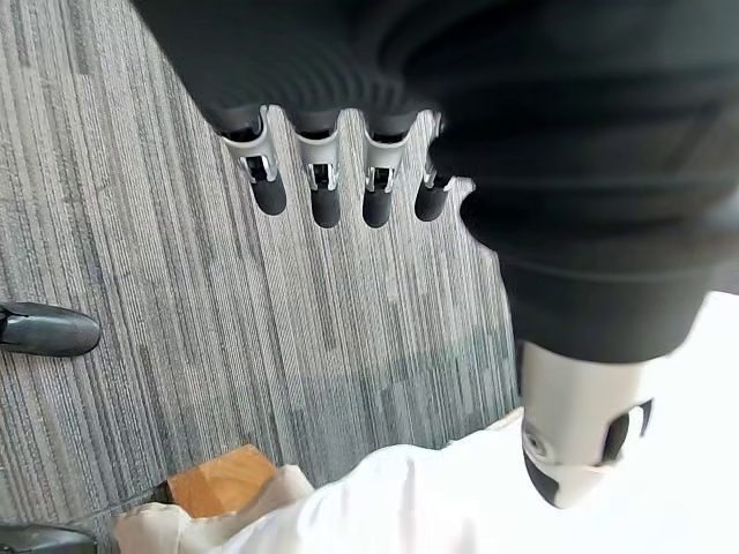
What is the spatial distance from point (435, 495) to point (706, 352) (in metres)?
0.558

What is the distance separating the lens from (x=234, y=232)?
61.0 cm

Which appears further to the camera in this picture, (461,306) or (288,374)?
(461,306)

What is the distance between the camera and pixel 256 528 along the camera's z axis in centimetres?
30.4

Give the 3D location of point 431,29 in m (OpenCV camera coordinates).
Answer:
(0.009, -0.043, 0.059)

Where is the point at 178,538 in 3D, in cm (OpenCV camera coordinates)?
(-21.0, 25.7, 38.3)

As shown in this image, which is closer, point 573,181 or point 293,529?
point 573,181

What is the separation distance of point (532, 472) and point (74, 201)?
2.026 feet

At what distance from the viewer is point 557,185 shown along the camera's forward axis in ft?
0.203

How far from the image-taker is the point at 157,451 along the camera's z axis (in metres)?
0.543

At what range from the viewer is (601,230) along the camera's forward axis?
0.205 feet

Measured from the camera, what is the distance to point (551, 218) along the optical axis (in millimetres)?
66

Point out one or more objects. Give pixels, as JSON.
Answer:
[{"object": "wooden bed leg", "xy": [221, 479]}]

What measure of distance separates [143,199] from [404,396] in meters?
0.640

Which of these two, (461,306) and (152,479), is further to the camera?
(461,306)

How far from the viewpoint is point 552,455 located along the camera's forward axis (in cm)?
9.2

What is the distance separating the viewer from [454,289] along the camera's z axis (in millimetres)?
961

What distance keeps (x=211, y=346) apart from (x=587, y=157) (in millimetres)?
621
